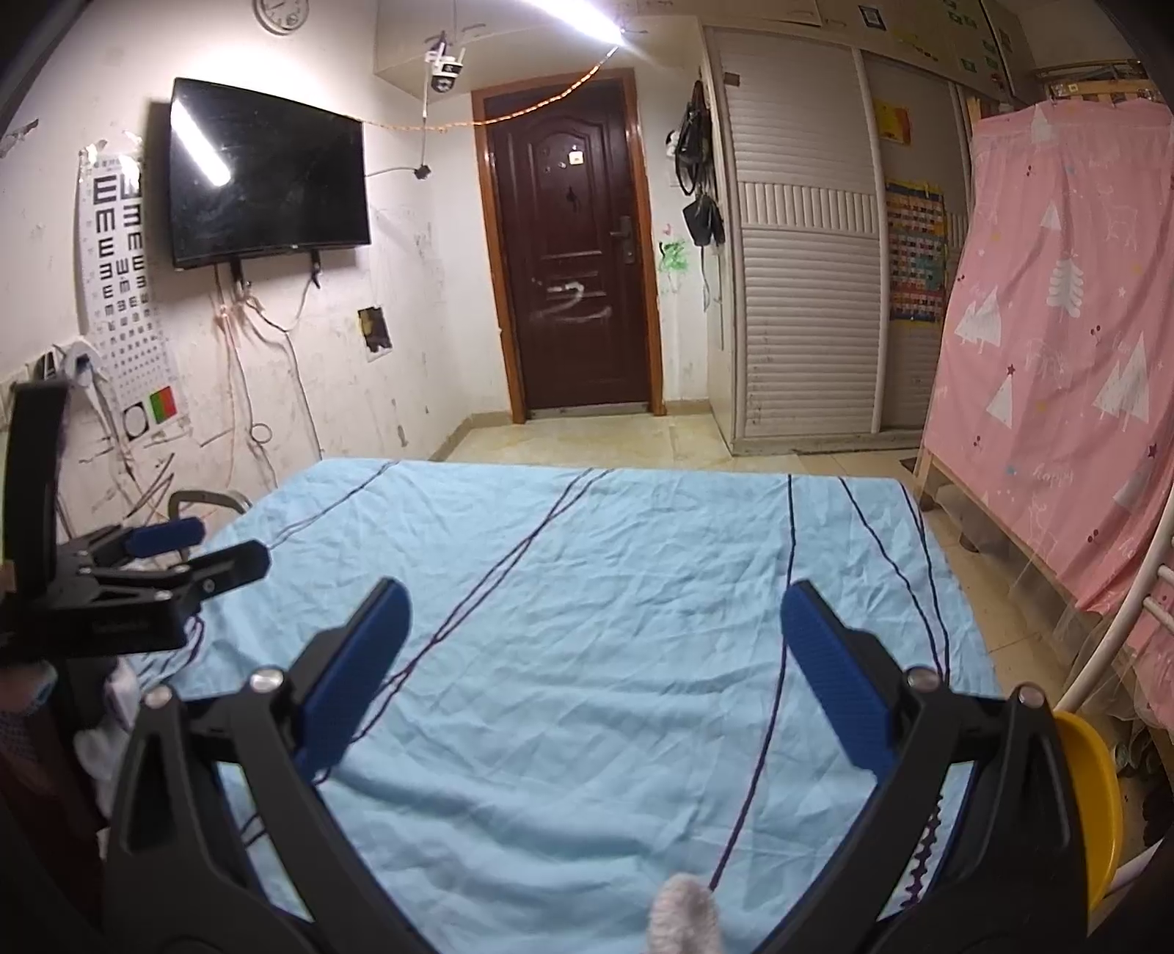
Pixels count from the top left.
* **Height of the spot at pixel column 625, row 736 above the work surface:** 0 in
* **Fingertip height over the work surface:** 3 in
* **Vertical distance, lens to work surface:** 7 in
